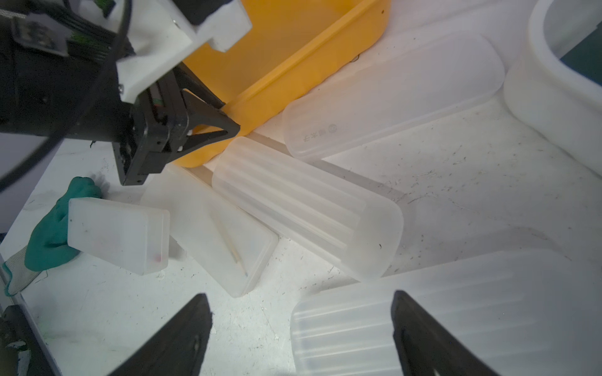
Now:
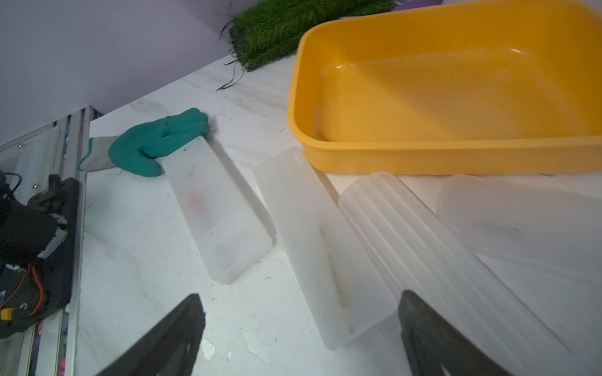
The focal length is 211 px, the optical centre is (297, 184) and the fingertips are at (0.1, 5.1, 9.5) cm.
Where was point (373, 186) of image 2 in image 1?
[235, 154]
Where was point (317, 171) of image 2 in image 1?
[191, 169]
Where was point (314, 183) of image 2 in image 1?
[190, 180]
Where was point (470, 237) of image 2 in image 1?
[316, 148]
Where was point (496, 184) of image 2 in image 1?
[321, 92]
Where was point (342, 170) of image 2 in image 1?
[208, 156]
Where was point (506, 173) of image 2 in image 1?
[325, 77]
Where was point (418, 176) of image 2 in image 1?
[265, 123]
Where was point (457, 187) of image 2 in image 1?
[294, 112]
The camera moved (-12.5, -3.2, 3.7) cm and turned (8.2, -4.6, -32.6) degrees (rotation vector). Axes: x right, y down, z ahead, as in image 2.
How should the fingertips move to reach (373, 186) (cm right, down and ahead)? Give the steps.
Same point in image 1: (235, 154)
Lens distortion: small
Corrected for the turn = (235, 154) rotated by (-8.2, 4.6, 32.6) degrees = (270, 160)
Disparity in x = 270 - 373 = -103 px
Pixels from centre = 270 - 297 = -27 px
Depth = (focal length * move right - pixels from centre * move ahead) / disparity = (211 * (-12.5) - (-27) * 3.7) / (-103) = (-2637.5 - (-99.9)) / (-103) = -2537.6 / (-103) = 24.6 cm
Right of the camera = (x - centre x) * depth / focal length = (373 - 297) * 24.6 / 211 = 8.9 cm
Down from the camera = (y - centre y) * depth / focal length = (186 - 184) * 24.6 / 211 = 0.2 cm
Offset = (right, down, depth) - fingertips = (8.9, 0.2, 24.6) - (0.1, 5.1, 9.5) = (8.8, -4.9, 15.1) cm
Between the fingers? no
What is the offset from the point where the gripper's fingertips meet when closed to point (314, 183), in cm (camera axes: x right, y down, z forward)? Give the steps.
Same point in image 1: (190, 180)
Lens distortion: small
Corrected for the turn = (190, 180) rotated by (-8.2, 4.6, 32.6) degrees = (221, 158)
Disparity in x = 221 - 314 = -93 px
Pixels from centre = 221 - 297 = -76 px
Depth = (focal length * move right - pixels from centre * move ahead) / disparity = (211 * (-12.5) - (-76) * 3.7) / (-93) = (-2637.5 - (-281.2)) / (-93) = -2356.3 / (-93) = 25.3 cm
Right of the camera = (x - centre x) * depth / focal length = (314 - 297) * 25.3 / 211 = 2.0 cm
Down from the camera = (y - centre y) * depth / focal length = (183 - 184) * 25.3 / 211 = -0.1 cm
Offset = (right, down, depth) - fingertips = (2.0, -0.1, 25.3) - (0.1, 5.1, 9.5) = (1.9, -5.2, 15.8) cm
Between the fingers? no
